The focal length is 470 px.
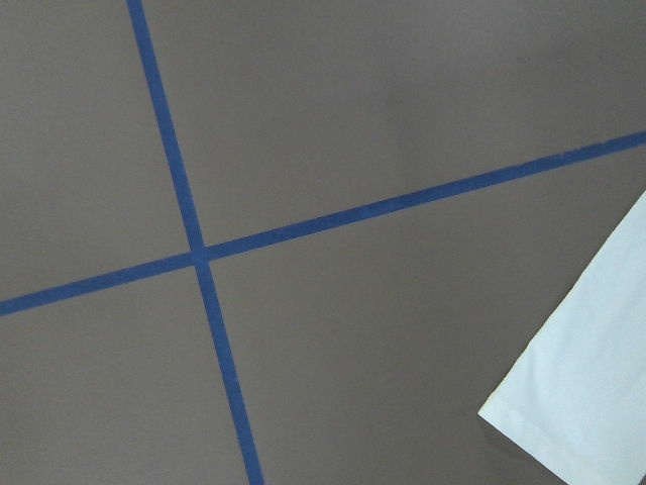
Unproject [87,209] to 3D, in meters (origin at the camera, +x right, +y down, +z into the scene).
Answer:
(-0.162, -0.024, 0.321)

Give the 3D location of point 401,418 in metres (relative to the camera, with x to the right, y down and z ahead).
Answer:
(0.054, 0.121, 0.328)

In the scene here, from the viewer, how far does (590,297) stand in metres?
0.335

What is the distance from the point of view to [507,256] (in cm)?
33.5

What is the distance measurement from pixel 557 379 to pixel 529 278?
0.242 feet

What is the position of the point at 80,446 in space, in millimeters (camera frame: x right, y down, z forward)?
(-164, 136, 316)

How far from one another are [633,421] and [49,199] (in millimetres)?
437

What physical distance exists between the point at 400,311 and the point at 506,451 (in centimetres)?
12.4

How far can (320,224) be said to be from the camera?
329 mm

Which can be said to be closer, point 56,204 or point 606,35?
point 56,204

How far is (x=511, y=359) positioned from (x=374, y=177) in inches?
6.34

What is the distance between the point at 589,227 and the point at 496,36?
154mm

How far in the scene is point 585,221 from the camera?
0.338 metres

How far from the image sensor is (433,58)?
336 millimetres

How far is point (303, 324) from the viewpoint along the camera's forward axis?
0.326 m

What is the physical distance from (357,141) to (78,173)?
19.4 centimetres

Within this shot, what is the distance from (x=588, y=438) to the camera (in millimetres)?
331

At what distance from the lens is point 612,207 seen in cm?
33.9

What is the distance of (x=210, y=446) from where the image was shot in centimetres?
32.1
